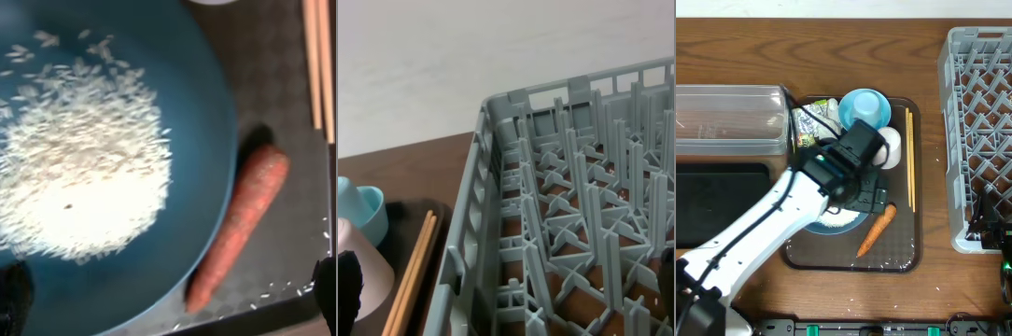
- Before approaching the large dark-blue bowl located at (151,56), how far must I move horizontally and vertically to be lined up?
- Left by 1.1 centimetres, then up by 5.4 centimetres.
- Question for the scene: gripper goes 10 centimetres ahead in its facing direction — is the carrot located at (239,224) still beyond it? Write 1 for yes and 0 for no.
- 0
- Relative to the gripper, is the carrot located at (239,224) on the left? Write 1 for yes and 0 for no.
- 0
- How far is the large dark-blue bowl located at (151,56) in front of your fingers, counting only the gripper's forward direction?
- 10.7 centimetres.
